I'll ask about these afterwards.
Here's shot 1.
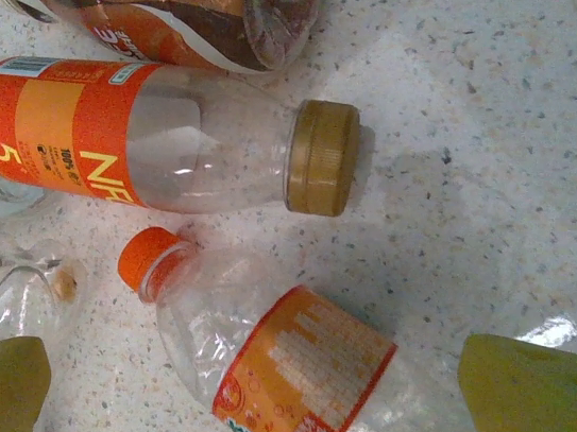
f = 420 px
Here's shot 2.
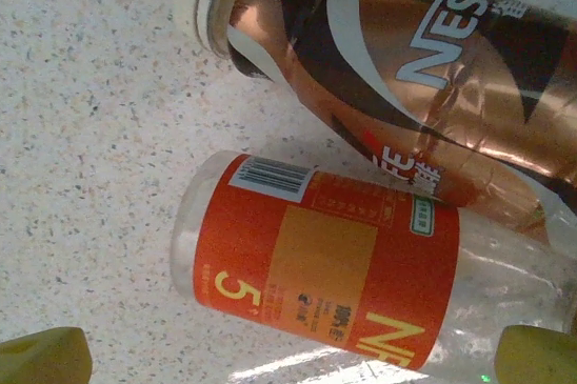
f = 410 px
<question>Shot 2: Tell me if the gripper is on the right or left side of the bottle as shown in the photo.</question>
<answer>left</answer>
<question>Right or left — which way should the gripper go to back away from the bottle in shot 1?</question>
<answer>right</answer>
